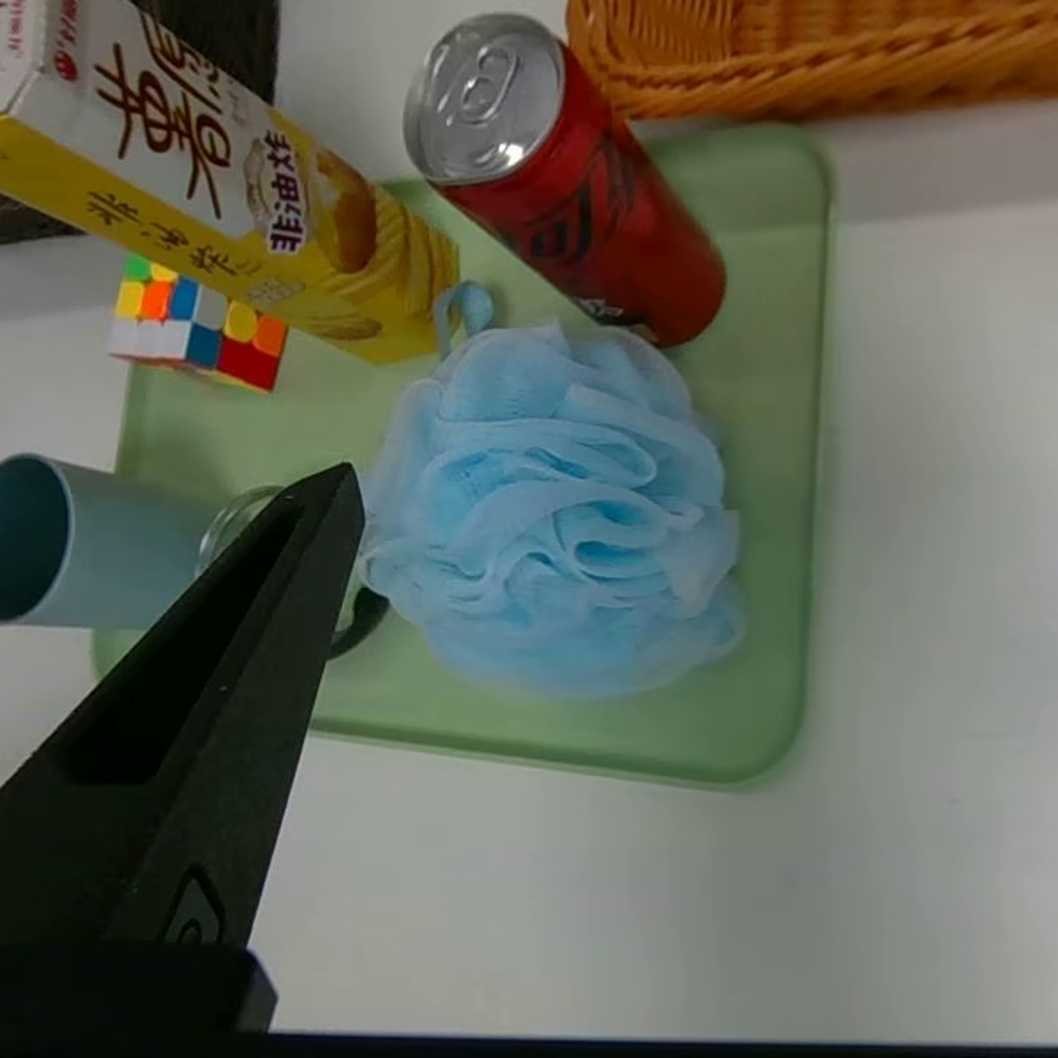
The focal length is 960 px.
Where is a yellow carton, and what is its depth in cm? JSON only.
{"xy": [56, 100], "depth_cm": 25.6}
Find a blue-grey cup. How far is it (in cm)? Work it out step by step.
Pixel: (77, 538)
Endpoints: (63, 626), (101, 472)
Apparent size = √((101 − 63)² + (626 − 472)²) = 159 px
Actual size ≈ 6.5 cm
Depth = focal length × actual size / apparent size = 960 × 6.5 / 159 = 39.2 cm
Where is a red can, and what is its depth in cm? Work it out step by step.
Pixel: (520, 144)
Endpoints: (511, 249), (626, 126)
Apparent size = √((626 − 511)² + (249 − 126)²) = 168 px
Actual size ≈ 5.1 cm
Depth = focal length × actual size / apparent size = 960 × 5.1 / 168 = 29.1 cm
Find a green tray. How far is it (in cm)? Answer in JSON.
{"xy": [213, 438], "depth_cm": 49.5}
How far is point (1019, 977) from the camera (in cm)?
32.0
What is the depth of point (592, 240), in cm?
30.4
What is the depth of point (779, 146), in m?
0.393
